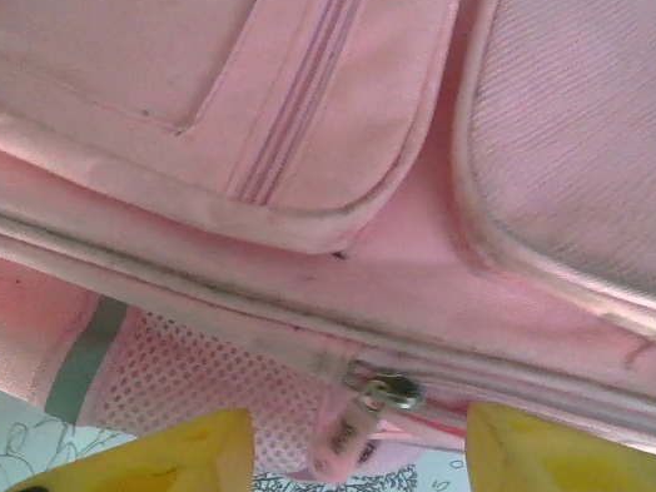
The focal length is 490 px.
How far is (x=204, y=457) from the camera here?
7.2 centimetres

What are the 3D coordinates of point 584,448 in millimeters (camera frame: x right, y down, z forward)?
(38, 30, 70)

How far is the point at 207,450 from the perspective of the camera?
0.244 feet

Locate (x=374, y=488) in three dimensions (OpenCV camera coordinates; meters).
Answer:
(0.019, 0.096, 0.190)

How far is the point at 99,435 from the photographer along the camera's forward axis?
18.3 centimetres

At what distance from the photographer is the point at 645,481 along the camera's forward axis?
6.1 cm

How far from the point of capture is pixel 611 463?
6.7 centimetres

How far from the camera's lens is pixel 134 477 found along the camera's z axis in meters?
0.074

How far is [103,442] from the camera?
0.182 metres

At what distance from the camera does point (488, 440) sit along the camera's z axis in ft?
0.256

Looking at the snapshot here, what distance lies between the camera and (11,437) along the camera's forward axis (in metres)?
0.180

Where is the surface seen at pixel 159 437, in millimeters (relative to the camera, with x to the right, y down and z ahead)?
(-27, 31, 79)
